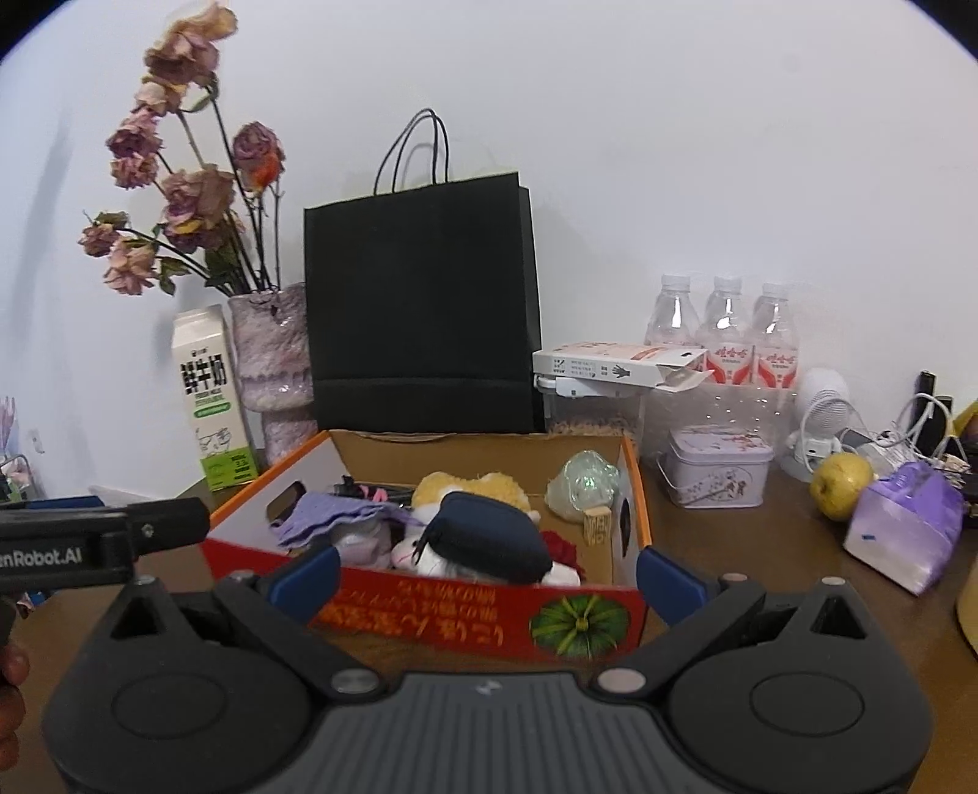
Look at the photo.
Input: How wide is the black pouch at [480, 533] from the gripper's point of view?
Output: 65mm wide.
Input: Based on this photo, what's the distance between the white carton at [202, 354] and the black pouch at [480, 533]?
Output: It's about 442mm.
